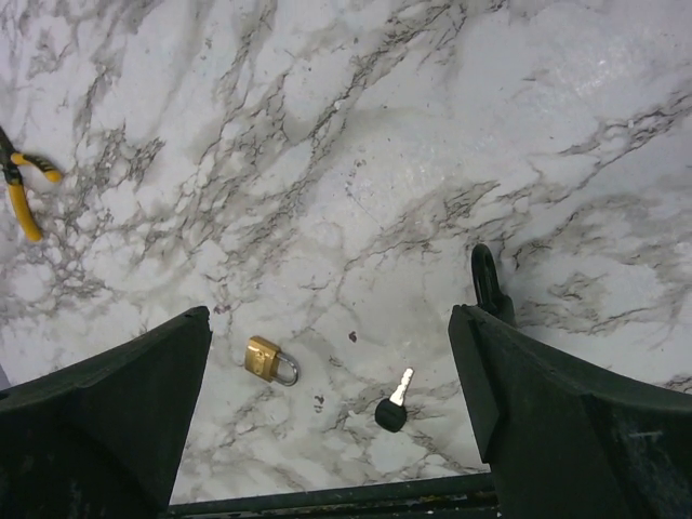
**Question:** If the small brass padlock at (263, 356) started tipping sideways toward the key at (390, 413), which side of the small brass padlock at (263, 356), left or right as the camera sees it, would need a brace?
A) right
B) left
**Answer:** A

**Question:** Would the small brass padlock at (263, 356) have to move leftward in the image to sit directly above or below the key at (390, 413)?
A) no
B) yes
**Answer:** A

